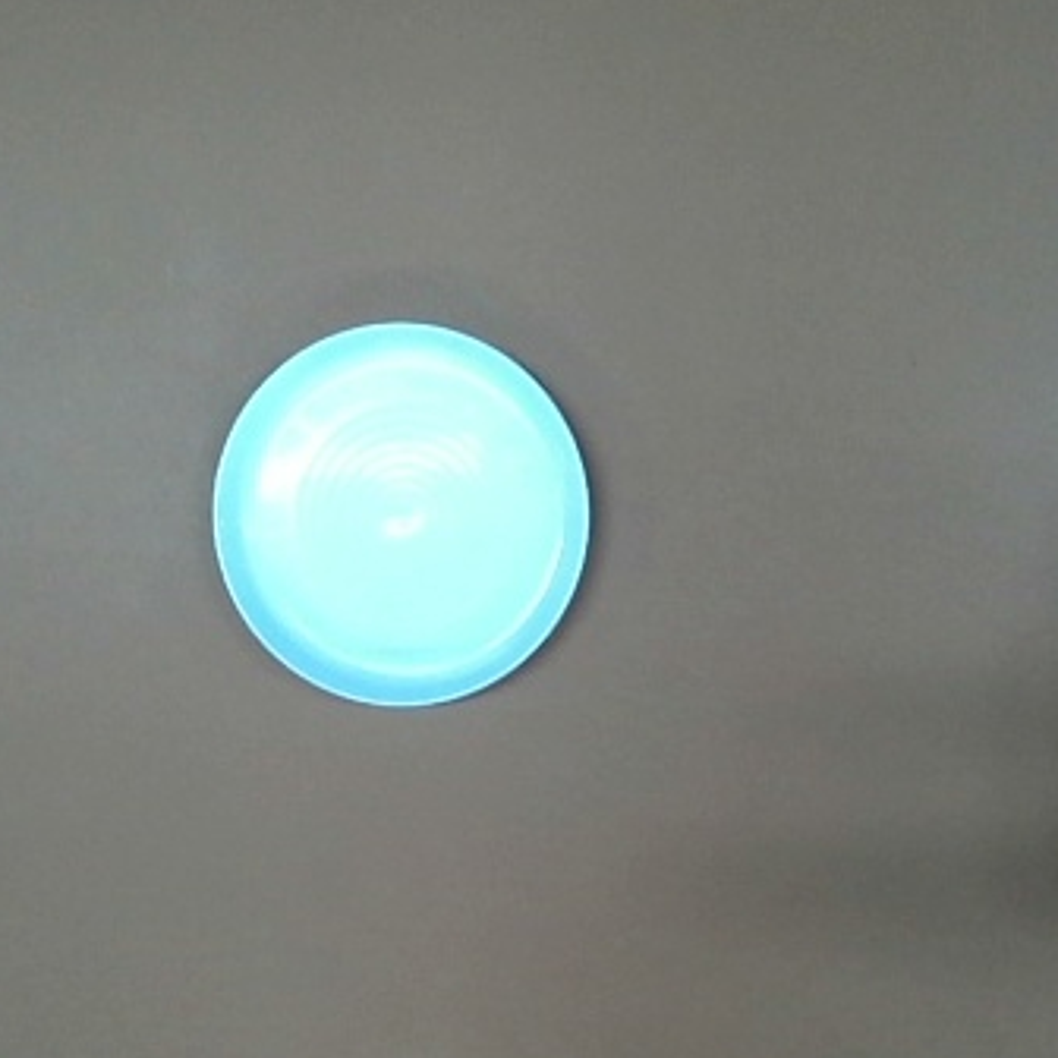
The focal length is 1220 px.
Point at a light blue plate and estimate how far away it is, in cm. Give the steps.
Position in the image: (404, 492)
Endpoints: (401, 325), (401, 703)
Size in pixels = 703 - 325 = 378 px
Actual size ≈ 18.5 cm
Depth = focal length · actual size / size in pixels = 1220 · 18.5 / 378 = 59.7 cm
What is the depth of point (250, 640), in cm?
62.8
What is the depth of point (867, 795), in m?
0.616
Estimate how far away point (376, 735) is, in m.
0.630
